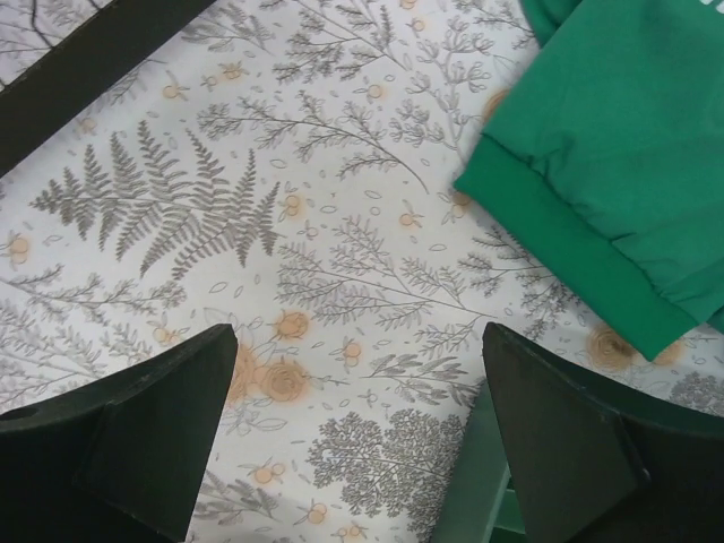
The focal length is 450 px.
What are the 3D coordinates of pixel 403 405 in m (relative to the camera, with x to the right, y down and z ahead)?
(0.029, 0.091, 0.313)

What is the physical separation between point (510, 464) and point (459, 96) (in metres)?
0.26

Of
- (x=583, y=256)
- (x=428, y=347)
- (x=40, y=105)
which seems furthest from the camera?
(x=428, y=347)

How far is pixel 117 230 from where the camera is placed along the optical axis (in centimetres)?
29.0

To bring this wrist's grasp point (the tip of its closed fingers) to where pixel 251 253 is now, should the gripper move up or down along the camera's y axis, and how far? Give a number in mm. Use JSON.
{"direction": "up", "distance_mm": 34}

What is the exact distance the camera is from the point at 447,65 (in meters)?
0.30

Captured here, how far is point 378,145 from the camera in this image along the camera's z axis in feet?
0.99

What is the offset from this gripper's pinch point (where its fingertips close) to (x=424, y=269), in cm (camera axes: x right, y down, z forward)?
(4.5, -2.4, 16.1)

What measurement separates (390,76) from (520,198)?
0.12m

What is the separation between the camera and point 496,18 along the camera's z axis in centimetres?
30.6

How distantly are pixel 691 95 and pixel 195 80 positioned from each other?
0.974ft

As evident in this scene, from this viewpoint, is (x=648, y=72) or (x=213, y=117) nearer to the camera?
(x=648, y=72)

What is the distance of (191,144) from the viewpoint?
0.29m

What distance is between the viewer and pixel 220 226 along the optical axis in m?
0.30

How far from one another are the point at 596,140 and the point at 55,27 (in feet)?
1.12

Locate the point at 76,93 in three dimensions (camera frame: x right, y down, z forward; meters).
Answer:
(-0.162, -0.104, 0.249)

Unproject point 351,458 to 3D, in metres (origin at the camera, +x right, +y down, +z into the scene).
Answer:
(-0.008, 0.128, 0.311)

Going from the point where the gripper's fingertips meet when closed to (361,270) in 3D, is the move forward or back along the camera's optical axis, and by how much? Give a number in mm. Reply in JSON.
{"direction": "forward", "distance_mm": 157}

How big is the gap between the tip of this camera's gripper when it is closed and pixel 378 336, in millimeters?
162

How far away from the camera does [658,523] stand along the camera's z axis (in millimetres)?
63

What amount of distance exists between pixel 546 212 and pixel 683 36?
4.62 inches

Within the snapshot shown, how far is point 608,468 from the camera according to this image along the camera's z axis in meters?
0.07

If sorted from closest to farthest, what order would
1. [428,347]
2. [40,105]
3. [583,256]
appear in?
[40,105]
[583,256]
[428,347]

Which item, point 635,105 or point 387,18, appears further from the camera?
point 387,18

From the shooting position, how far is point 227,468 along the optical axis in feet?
0.99

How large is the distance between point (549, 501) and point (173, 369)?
88 millimetres

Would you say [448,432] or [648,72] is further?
[448,432]
